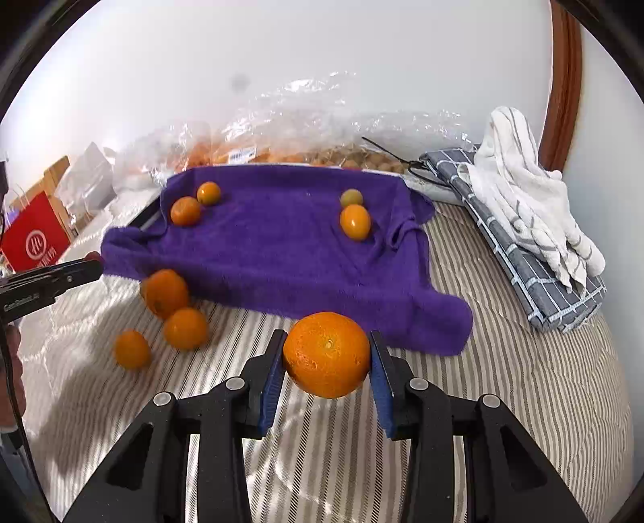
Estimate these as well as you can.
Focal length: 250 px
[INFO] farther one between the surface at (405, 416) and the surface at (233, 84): surface at (233, 84)
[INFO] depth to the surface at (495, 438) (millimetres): 46
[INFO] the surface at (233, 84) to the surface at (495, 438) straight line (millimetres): 576
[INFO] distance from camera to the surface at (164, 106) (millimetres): 383
